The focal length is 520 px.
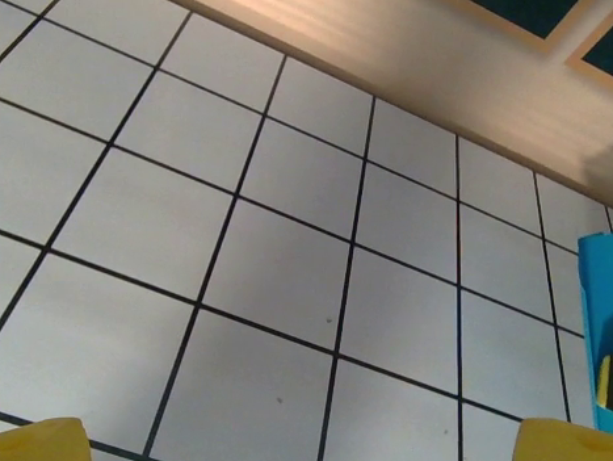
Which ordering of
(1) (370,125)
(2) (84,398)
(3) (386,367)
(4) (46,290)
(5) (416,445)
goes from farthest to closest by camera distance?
(1) (370,125) > (3) (386,367) > (5) (416,445) > (4) (46,290) > (2) (84,398)

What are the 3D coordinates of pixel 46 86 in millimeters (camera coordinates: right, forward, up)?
(-195, 387, 108)

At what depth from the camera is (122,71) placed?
0.427 meters

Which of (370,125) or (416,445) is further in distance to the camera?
(370,125)

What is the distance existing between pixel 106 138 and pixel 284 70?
201 millimetres

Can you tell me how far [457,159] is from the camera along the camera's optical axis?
0.538 m

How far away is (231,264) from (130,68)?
0.644 ft

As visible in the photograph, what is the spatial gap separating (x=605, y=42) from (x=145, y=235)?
17.93 inches

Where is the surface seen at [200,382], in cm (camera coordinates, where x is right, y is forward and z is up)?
(-6.4, 30.5, -9.1)

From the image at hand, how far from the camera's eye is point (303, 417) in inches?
12.51

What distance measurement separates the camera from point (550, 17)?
0.490 m

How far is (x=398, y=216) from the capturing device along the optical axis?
17.95 inches

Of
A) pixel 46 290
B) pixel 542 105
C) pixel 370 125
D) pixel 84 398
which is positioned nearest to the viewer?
pixel 84 398

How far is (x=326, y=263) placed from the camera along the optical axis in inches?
15.52

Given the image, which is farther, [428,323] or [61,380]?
[428,323]

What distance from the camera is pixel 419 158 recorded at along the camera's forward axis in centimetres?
51.5

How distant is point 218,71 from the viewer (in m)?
0.473

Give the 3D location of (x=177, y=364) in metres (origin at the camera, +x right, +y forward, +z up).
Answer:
(-0.077, 0.306, -0.080)

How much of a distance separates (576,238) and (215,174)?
381 mm

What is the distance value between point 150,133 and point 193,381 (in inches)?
7.81

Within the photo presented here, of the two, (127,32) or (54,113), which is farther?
(127,32)

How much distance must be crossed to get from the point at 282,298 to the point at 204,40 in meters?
0.271

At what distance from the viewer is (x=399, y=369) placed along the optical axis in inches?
14.38
